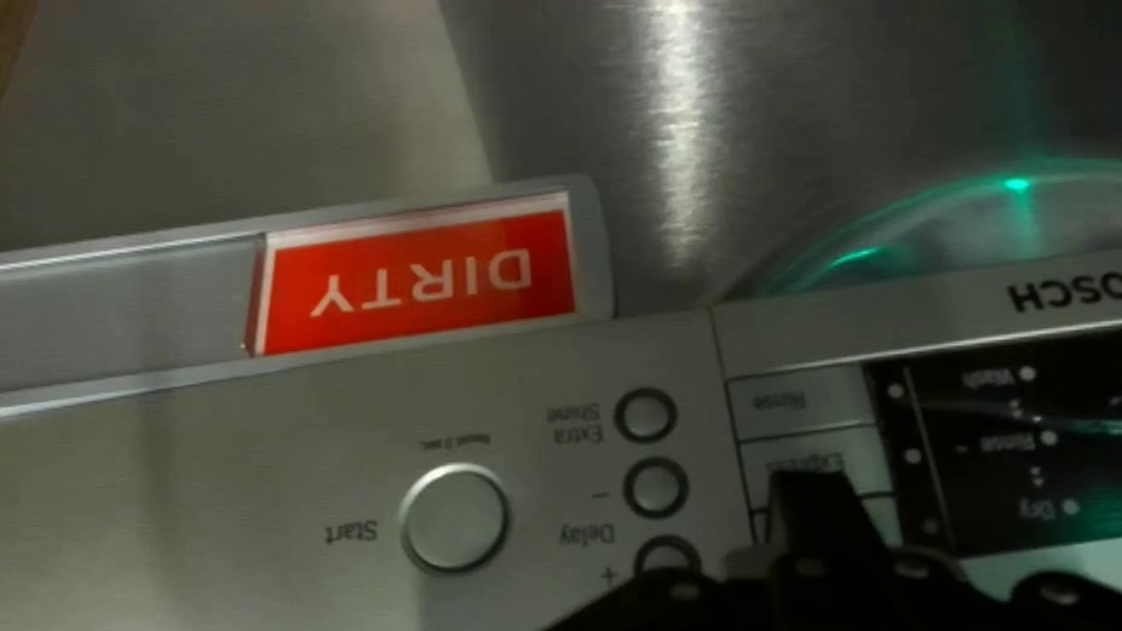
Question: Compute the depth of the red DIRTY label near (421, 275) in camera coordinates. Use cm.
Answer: Close to 22.1 centimetres.

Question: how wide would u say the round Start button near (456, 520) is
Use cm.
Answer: I'd say 2.3 centimetres.

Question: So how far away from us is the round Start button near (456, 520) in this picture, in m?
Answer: Looks like 0.181 metres.

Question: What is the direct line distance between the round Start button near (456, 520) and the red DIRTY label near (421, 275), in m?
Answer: It comes to 0.072 metres.

